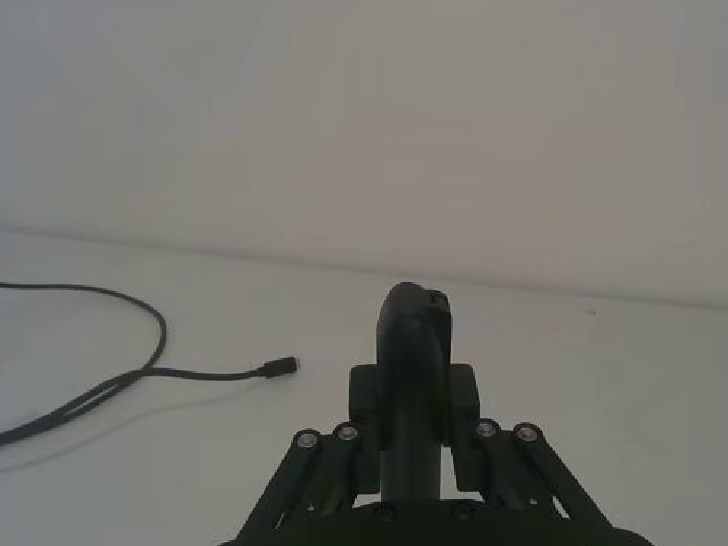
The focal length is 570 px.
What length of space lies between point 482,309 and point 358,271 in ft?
0.409

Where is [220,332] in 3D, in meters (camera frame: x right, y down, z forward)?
(-0.116, 0.048, 0.471)

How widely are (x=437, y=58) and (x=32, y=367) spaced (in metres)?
0.401

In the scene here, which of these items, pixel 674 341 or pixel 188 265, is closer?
pixel 674 341

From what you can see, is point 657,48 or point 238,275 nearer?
point 657,48

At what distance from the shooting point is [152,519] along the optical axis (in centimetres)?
33.3

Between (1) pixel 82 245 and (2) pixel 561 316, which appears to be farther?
(1) pixel 82 245

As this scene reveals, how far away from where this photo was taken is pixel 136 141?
583 mm

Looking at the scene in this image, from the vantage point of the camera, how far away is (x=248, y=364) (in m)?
0.439

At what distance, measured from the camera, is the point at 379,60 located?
0.488 meters

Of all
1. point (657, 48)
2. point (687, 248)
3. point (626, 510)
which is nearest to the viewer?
point (626, 510)

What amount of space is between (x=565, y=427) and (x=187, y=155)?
0.432 m

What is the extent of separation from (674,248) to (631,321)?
8.6 cm

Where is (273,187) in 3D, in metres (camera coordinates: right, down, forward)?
(-0.091, -0.086, 0.576)

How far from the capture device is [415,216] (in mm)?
556

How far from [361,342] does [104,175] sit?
1.138 ft

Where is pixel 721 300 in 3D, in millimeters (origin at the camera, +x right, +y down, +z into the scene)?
(337, 26, 522)

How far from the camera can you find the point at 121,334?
471 millimetres

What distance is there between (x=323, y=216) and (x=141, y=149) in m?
0.197

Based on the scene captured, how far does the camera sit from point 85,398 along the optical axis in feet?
1.339

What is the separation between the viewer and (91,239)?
0.593 metres

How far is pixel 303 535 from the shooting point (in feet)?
0.359

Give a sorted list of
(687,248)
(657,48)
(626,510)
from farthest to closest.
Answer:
(687,248), (657,48), (626,510)
